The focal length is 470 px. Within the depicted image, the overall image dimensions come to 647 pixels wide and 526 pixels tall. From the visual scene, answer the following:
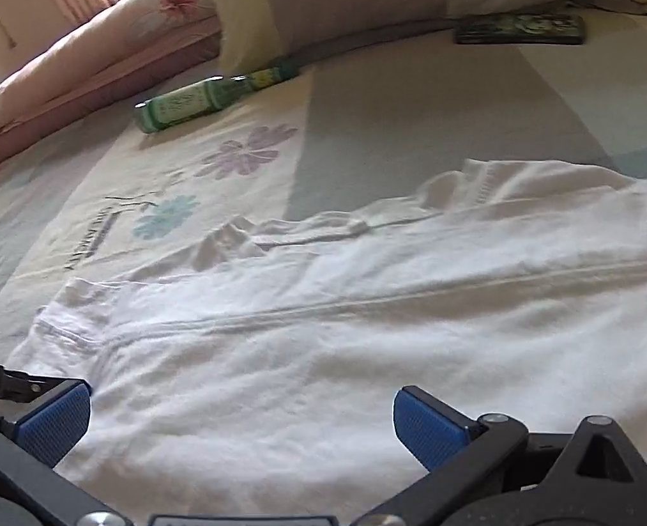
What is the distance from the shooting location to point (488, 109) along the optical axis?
37.7 centimetres

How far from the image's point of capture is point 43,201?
0.628 m

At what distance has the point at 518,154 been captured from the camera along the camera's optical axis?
1.032 feet

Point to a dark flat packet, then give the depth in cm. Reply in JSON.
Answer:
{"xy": [521, 29], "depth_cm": 47.1}

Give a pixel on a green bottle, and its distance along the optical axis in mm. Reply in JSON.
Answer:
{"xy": [196, 100], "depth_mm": 614}

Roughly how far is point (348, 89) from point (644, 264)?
1.255 ft

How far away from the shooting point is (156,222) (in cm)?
43.9

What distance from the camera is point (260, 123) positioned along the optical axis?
0.527 meters

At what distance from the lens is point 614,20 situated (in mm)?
442

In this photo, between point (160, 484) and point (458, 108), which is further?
point (458, 108)

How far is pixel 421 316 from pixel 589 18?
495mm

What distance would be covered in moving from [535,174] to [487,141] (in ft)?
0.258

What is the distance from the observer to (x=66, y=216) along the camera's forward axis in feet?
1.745

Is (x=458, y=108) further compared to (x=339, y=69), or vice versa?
(x=339, y=69)

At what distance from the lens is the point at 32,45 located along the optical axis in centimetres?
218.6

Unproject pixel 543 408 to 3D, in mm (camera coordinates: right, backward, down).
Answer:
(90, -171, 56)

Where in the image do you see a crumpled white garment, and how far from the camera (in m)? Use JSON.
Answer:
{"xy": [386, 324], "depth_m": 0.233}

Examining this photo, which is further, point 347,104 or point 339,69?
point 339,69

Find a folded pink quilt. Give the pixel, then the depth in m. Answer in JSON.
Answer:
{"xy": [81, 75], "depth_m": 0.898}

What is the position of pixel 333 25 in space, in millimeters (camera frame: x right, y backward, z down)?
(23, -581, -315)

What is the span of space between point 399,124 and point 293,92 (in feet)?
0.674
